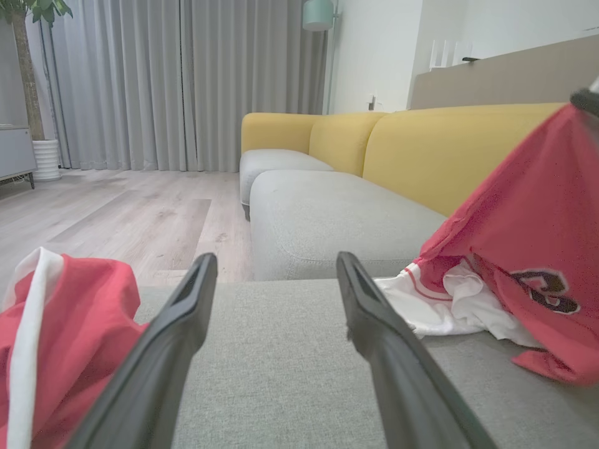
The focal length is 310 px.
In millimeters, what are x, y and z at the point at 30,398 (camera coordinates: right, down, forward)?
(-140, 91, 139)

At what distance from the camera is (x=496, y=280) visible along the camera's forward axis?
1.019 feet

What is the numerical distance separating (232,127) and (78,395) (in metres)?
3.501

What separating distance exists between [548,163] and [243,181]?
166.2cm

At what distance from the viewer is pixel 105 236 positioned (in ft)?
4.780

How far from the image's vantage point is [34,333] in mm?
156

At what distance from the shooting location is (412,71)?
5.853 feet

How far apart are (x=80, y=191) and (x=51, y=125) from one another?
1.364 metres

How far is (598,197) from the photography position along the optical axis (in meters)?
0.231

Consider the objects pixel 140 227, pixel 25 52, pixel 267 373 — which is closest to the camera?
pixel 267 373

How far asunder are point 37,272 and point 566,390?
0.417 meters

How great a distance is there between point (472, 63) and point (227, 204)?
5.182 feet

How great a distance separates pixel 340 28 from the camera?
2.960m

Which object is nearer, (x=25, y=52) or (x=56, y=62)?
(x=25, y=52)

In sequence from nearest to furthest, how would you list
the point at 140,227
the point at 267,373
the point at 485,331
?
the point at 267,373, the point at 485,331, the point at 140,227

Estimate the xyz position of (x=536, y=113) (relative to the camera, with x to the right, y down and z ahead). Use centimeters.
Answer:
(57.5, -26.9, 77.5)

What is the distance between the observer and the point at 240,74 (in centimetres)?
327.0

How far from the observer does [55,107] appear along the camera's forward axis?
2.965 metres

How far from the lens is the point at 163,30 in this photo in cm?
299.8

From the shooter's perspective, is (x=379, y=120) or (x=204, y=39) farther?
(x=204, y=39)

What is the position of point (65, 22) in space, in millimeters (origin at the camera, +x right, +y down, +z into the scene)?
(-2290, -1998, 2791)

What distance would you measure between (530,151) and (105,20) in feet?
12.743

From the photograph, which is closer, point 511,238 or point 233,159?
point 511,238
